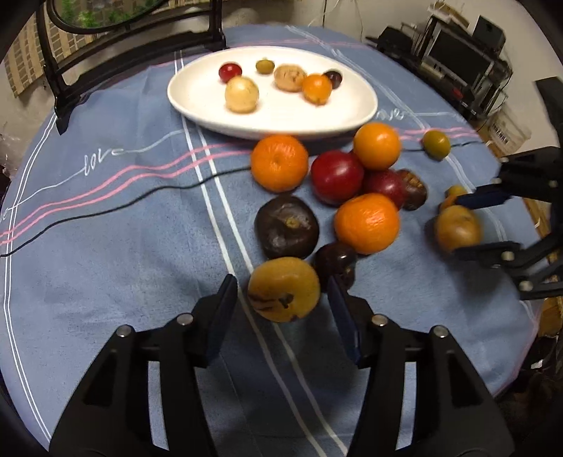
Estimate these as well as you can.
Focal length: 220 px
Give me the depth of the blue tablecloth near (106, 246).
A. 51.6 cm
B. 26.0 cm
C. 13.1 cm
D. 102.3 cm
C
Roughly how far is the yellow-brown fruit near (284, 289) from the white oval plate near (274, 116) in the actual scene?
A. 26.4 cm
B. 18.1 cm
B
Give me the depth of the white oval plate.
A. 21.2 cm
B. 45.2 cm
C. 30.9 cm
A
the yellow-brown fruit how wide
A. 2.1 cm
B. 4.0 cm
B
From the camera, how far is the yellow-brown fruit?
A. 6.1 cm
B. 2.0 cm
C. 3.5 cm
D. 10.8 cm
D
